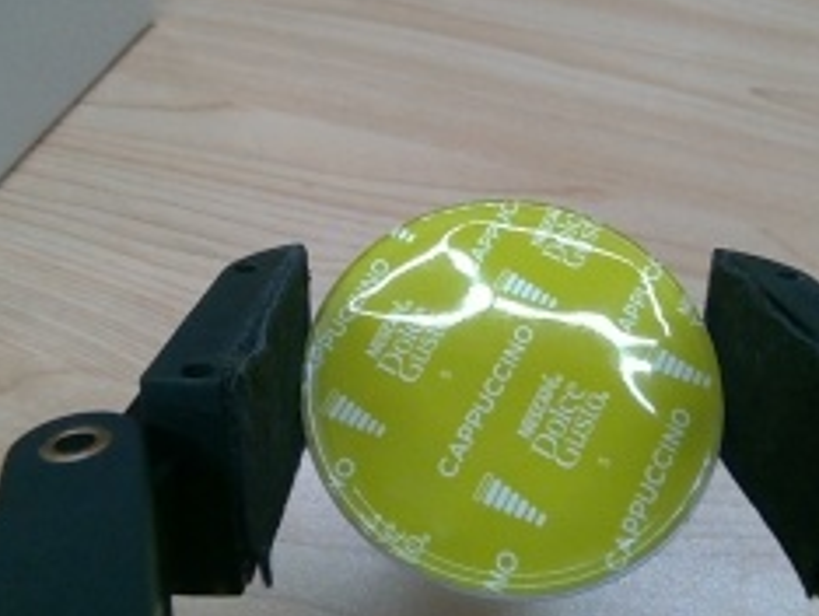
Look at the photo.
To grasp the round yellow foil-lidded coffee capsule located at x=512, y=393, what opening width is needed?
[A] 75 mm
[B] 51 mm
B

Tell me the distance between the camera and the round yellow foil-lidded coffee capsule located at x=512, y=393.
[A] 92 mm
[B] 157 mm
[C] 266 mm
A

